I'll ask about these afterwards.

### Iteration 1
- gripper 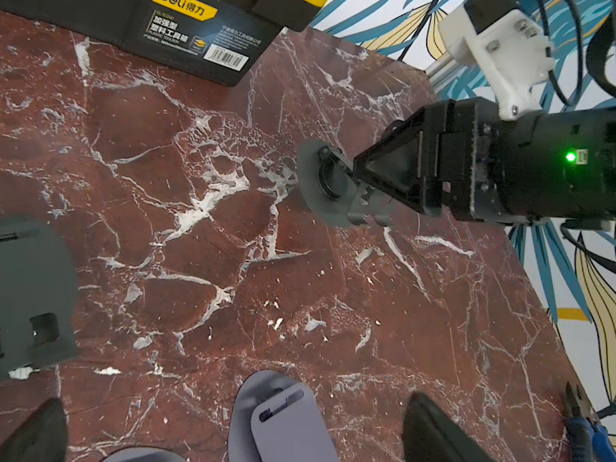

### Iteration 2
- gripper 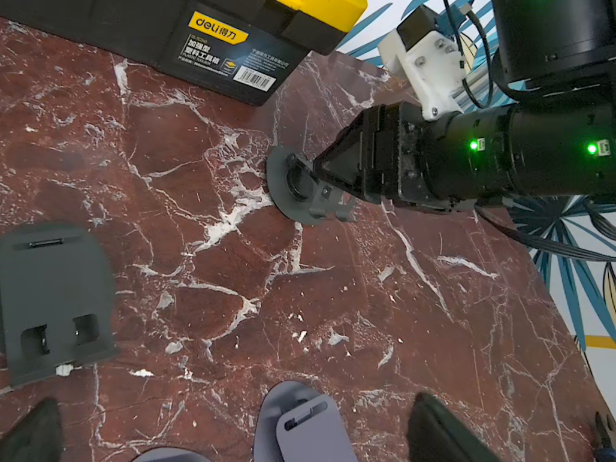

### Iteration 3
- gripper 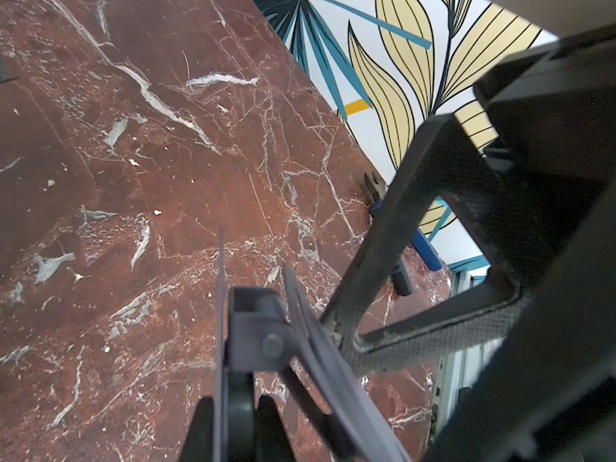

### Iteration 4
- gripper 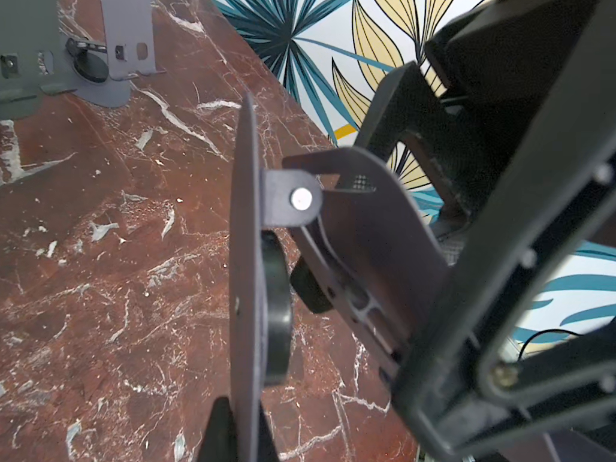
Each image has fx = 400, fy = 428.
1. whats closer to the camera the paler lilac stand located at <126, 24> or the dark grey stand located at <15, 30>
The dark grey stand
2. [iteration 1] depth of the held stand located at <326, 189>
Around 37.9 centimetres
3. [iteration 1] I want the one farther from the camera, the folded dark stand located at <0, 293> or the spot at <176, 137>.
The spot at <176, 137>
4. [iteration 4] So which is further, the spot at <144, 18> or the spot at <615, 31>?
The spot at <144, 18>
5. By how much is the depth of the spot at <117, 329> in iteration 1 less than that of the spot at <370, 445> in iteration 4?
11.0 centimetres
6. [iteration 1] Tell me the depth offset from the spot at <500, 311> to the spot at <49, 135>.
Around -32.7 centimetres
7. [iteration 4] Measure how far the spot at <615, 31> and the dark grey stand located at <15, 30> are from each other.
Around 30.0 centimetres
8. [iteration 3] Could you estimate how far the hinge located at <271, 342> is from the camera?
Around 8.4 centimetres
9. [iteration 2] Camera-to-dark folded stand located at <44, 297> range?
Around 22.4 centimetres
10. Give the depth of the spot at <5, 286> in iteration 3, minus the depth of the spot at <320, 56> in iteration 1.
-38.9 centimetres
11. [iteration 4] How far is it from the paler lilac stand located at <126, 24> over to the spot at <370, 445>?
Around 39.1 centimetres
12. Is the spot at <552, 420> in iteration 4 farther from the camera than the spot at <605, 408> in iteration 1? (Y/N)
N
